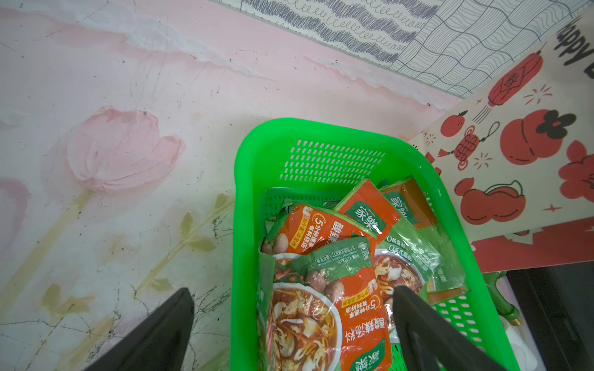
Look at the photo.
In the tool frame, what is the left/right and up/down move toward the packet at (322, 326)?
27 millimeters right and 105 millimeters down.
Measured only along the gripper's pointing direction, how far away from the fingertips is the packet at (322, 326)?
The packet at (322, 326): 49 millimeters.
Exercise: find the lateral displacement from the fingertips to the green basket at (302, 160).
11 millimeters right, roughly.
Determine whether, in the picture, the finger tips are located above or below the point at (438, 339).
The finger tips appear above the point at (438, 339) in the picture.
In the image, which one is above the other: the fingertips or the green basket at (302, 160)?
In the image, the green basket at (302, 160) is above the fingertips.
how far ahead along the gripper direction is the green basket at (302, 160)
It's 182 millimeters.
